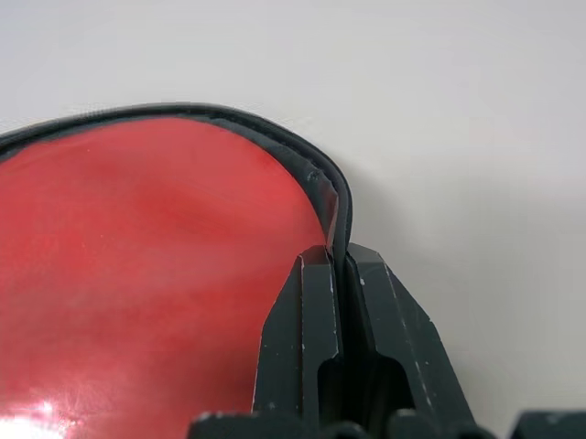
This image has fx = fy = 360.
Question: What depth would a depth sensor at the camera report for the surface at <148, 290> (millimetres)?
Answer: 102 mm.

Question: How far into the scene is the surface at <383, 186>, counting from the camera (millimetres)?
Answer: Its depth is about 146 mm.

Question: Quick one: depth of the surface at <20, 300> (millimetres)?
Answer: 106 mm, roughly.

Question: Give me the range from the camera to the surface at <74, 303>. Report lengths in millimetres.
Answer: Estimated at 102 mm.

